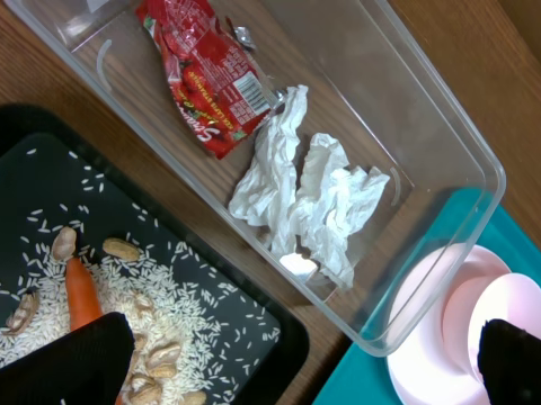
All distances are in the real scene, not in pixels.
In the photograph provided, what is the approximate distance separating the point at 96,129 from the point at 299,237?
0.595ft

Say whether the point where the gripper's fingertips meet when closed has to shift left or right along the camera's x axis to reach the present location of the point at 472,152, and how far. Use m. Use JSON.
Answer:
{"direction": "right", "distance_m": 0.158}

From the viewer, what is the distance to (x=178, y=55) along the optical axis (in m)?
0.284

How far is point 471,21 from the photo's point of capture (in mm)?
403

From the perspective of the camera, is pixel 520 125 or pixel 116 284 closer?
pixel 116 284

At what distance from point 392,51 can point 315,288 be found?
211 millimetres

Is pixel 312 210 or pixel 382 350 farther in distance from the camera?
pixel 312 210

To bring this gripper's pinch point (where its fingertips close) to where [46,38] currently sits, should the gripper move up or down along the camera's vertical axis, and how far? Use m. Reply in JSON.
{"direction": "up", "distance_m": 0.118}

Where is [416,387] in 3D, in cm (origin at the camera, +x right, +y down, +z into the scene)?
(14.8, 18.8, 35.4)

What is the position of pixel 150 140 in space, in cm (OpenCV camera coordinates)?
(-6.8, -3.6, 21.8)

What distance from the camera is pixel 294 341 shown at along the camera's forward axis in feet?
1.058

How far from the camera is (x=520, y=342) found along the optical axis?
0.074m

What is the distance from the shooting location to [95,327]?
3.36 inches

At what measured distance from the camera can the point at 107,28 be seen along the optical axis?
0.290 metres

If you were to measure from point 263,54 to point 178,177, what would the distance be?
13.2cm

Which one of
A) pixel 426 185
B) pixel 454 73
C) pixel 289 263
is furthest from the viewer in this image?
pixel 454 73

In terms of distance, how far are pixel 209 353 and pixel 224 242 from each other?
0.297ft

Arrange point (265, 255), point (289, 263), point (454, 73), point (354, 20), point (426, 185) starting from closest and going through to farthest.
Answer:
point (265, 255)
point (354, 20)
point (289, 263)
point (426, 185)
point (454, 73)

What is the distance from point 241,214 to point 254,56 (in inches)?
5.48

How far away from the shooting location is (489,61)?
1.344 ft

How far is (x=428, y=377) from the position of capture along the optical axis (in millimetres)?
360

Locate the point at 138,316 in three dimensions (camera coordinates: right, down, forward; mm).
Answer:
(-99, 87, 287)

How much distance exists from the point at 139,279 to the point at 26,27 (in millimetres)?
197

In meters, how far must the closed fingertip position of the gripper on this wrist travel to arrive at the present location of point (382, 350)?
0.182

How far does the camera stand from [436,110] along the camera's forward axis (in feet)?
0.925

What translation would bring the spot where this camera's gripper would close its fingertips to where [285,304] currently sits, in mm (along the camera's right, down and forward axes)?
(6, 57, 232)

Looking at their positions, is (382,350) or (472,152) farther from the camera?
(472,152)
